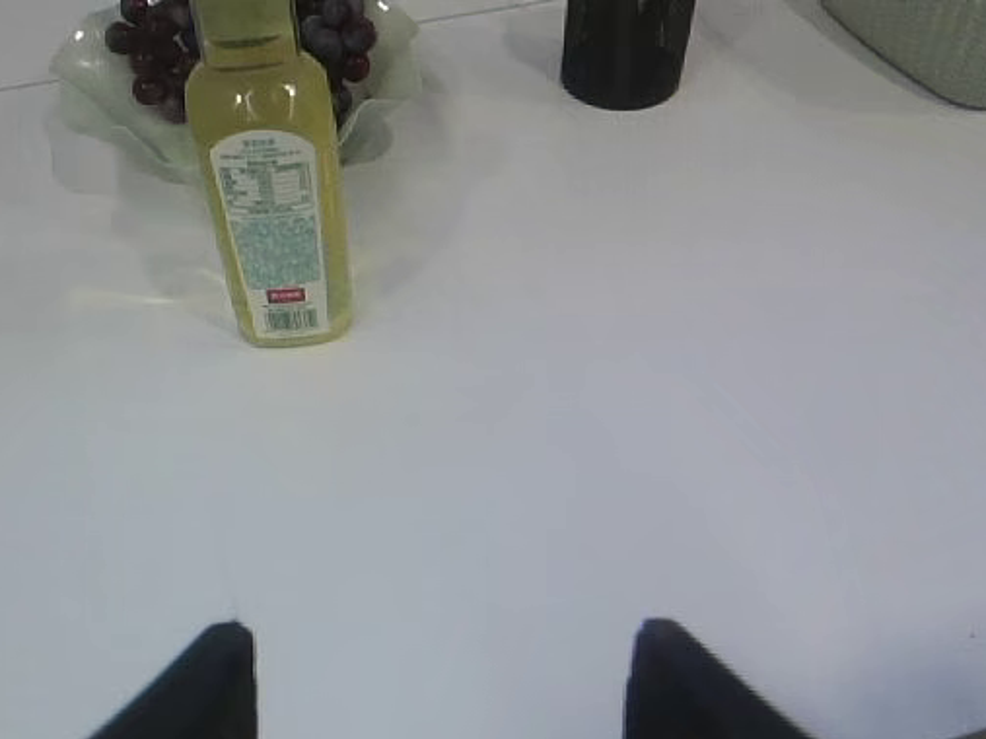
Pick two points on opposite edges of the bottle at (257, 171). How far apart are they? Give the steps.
Physical size ≈ 5.8 cm
Edges: (204, 180), (337, 158)
Apparent size = √((337 - 204)² + (180 - 158)²) = 135 px
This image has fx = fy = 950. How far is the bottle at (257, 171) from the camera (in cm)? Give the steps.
Distance from the camera = focal length · physical size / apparent size = 950 · 5.8 / 135 = 40.8 cm
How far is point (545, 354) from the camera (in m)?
0.486
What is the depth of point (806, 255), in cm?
52.9
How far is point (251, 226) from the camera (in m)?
0.431
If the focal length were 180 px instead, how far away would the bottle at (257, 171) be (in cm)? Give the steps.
Distance from the camera = focal length · physical size / apparent size = 180 · 5.8 / 135 = 7.7 cm
